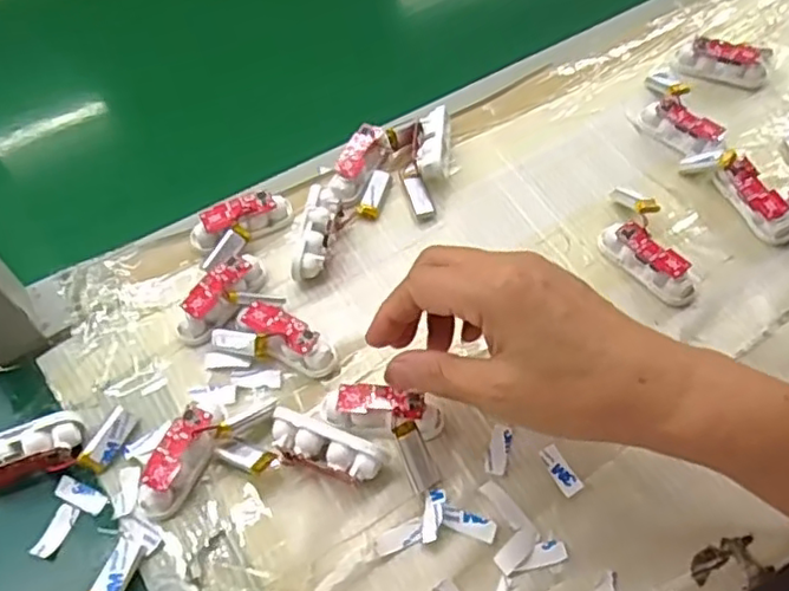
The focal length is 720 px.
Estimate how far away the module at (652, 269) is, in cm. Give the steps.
Edge pixels: (605, 228), (694, 298)
True size ≈ 6.6 cm
Size in pixels = sqrt((694 - 605)^2 + (298 - 228)^2) = 113 px
Depth = focal length * true size / size in pixels = 720 * 6.6 / 113 = 42.1 cm
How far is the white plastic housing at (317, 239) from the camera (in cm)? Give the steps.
Edge pixels: (326, 186), (304, 282)
True size ≈ 5.9 cm
Size in pixels = sqrt((326 - 304)^2 + (282 - 186)^2) = 98 px
Depth = focal length * true size / size in pixels = 720 * 5.9 / 98 = 43.3 cm
